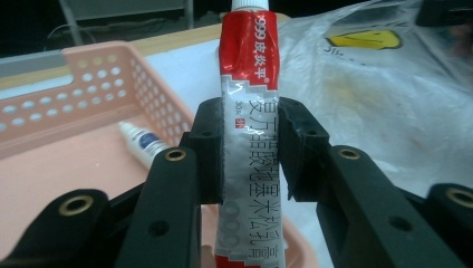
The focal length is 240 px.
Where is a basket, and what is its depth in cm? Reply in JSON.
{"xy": [68, 101], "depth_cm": 26.5}
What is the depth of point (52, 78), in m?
0.350
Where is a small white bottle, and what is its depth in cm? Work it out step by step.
Position in the image: (141, 144)
Opposite edges: (130, 150), (148, 130)
Apparent span = sqrt((148 - 130)**2 + (150 - 130)**2) = 27 px
Real span ~ 2.6 cm
Distance from the camera = focal length * real span / apparent span = 240 * 2.6 / 27 = 23.1 cm
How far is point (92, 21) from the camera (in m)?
1.497
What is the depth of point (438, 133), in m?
0.354
